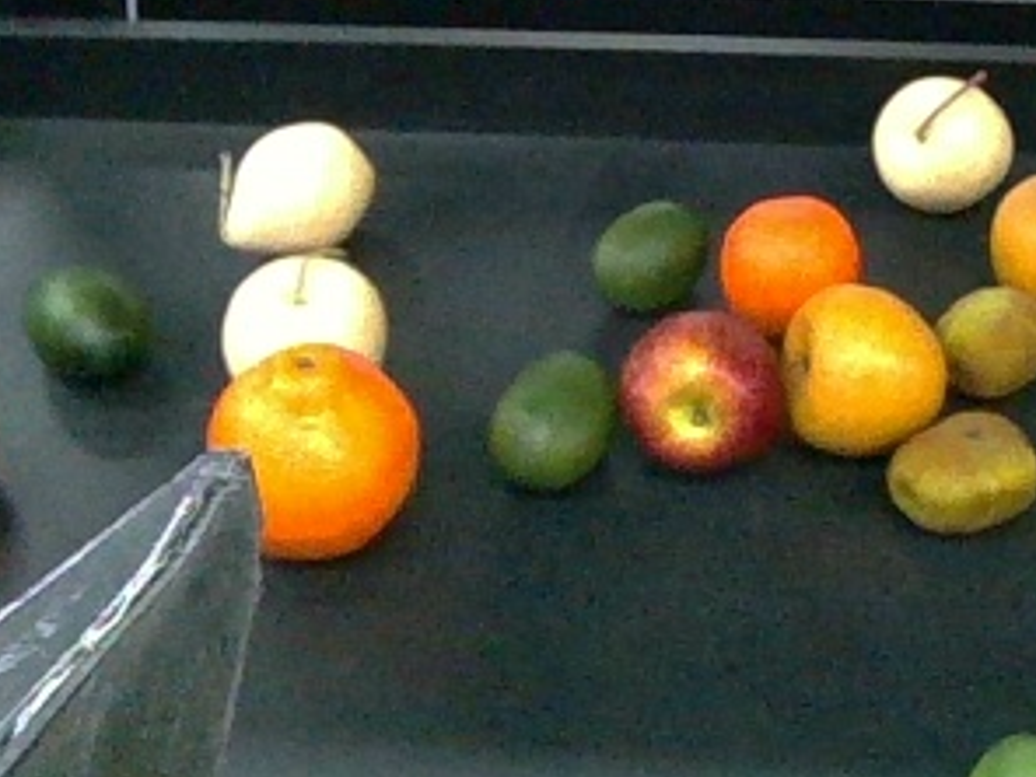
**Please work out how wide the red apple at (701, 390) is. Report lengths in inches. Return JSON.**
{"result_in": 3.1}

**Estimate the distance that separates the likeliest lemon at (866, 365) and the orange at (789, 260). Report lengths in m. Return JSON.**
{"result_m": 0.101}

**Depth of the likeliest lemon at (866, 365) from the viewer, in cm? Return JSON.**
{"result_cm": 68.6}

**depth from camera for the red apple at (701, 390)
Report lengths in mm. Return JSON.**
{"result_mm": 690}

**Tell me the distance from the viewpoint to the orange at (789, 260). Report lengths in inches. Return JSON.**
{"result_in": 30.2}

